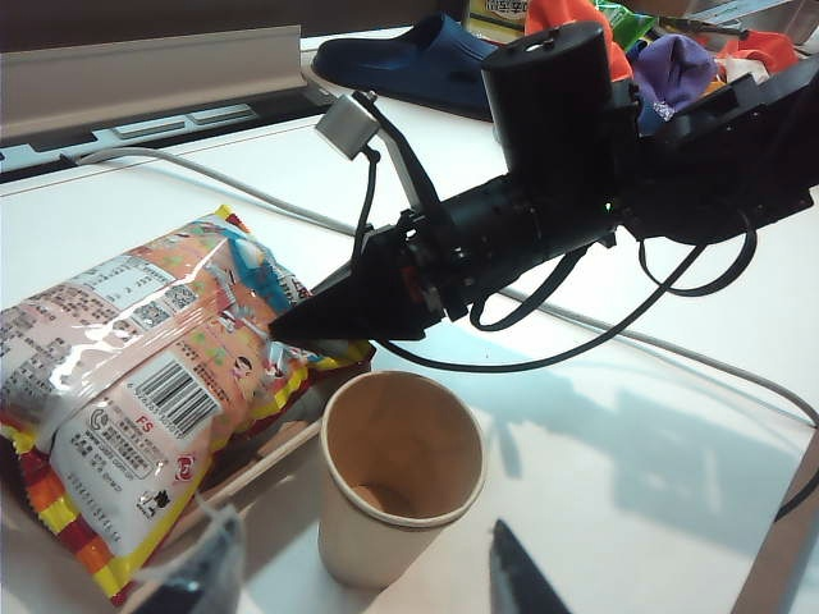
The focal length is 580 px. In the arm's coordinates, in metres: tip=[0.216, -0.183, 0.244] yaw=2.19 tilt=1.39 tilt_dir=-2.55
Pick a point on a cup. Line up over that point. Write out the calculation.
Cup: pixel (402, 447)
Going straight down, the gripper lands: below the image
Offset right in the image ~ 0.025 m
Offset up in the image ~ 0.140 m
Image right, in the arm's axes = (cos(yaw), sin(yaw)) = (cos(2.19), sin(2.19)) = (-0.580, 0.814)
Image up, in the arm's axes = (-sin(yaw), cos(yaw)) = (-0.814, -0.580)
Move = offset right * image right + offset up * image up = 0.025 * (-0.580, 0.814) + 0.140 * (-0.814, -0.580) = (-0.128, -0.061) m
New position = tip + move = (0.216, -0.183) + (-0.128, -0.061) = (0.088, -0.244) m
Length of the move = sqrt((-0.128)**2 + (-0.061)**2) = 0.142 m
Lined up to begin with (within 0.02 m)? 0.142 >= 0.02, so no
